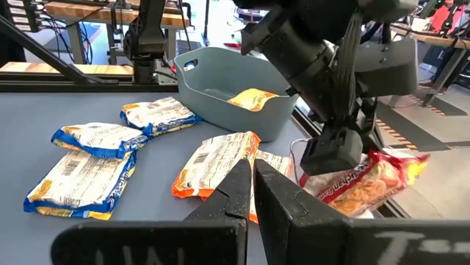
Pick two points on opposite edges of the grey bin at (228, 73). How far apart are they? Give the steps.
Real size: about 24.6 cm
Edge pixels: (177, 72), (292, 109)
Size in pixels = sqrt((292 - 177)^2 + (109 - 72)^2) = 121 px
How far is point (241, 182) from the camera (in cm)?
8.0
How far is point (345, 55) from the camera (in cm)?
20.4
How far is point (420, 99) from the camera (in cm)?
317.1
